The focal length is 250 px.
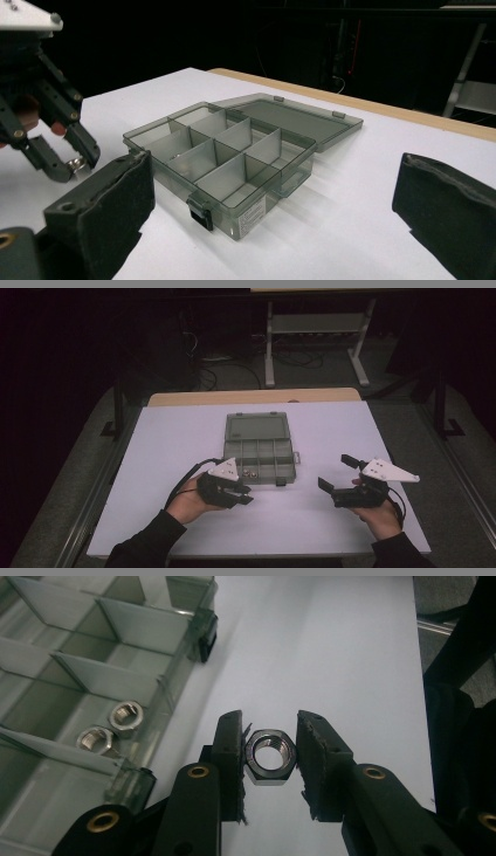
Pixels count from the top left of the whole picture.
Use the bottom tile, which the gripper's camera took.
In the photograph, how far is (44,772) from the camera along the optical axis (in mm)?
150

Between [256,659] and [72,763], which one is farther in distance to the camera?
[256,659]

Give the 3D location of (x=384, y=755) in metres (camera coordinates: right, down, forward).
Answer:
(0.094, 0.028, 0.176)

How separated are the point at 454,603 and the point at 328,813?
5.135ft

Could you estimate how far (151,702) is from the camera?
0.13 meters

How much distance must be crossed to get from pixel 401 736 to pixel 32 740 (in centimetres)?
22.3

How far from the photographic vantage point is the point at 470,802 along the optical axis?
0.20 m

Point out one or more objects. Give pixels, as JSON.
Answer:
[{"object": "steel hex nut", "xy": [269, 754]}]

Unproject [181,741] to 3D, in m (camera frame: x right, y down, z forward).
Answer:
(-0.044, 0.017, 0.168)

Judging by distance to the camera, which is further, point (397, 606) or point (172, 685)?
point (397, 606)

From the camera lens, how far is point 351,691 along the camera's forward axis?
19.8 centimetres

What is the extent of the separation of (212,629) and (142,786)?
0.369 ft

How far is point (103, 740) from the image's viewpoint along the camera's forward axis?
0.16 m

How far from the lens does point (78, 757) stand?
12.6cm

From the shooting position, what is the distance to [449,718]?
0.877 feet

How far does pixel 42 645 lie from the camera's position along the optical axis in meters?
0.19

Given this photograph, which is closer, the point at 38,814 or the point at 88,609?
the point at 38,814

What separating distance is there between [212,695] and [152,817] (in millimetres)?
128
